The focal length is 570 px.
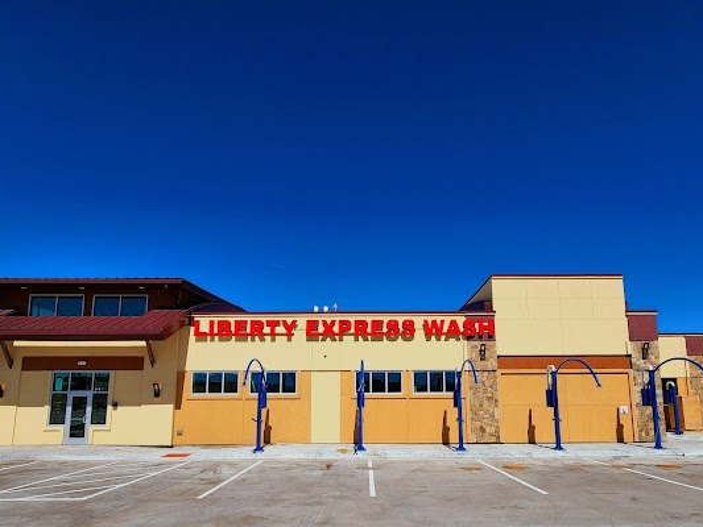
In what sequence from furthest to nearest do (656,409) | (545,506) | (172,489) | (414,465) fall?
(656,409)
(414,465)
(172,489)
(545,506)

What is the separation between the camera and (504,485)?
46.4 ft

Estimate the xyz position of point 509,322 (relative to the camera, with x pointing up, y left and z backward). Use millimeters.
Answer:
(-2624, -7053, -25049)

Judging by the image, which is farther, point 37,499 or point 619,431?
point 619,431

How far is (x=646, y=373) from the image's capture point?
81.2ft

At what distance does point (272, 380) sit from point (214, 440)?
3.46 metres

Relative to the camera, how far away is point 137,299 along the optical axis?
2644 cm

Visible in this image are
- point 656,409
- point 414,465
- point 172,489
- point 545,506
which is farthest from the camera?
point 656,409

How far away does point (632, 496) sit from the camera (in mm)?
12643

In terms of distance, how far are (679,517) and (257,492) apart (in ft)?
29.7

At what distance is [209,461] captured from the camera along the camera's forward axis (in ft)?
64.2

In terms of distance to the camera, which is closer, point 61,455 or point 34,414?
point 61,455

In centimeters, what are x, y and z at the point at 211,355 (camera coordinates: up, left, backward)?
(-407, 617, -2545)

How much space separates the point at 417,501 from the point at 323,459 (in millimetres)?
8023

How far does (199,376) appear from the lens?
996 inches

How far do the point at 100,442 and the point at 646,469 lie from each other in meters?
21.0

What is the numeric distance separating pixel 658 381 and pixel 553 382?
217 inches

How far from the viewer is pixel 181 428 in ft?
80.8

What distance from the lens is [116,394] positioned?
24937mm

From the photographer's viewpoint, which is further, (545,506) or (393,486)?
(393,486)

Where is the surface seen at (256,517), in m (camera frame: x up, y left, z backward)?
(-4.88, 1.82, -11.01)

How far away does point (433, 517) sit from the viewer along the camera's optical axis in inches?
425

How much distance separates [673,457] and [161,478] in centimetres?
1700
